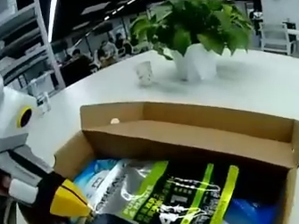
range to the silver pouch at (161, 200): 15 cm
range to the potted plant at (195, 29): 49 cm
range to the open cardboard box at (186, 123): 34 cm
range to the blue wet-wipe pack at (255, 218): 12 cm
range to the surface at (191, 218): 12 cm
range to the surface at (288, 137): 22 cm
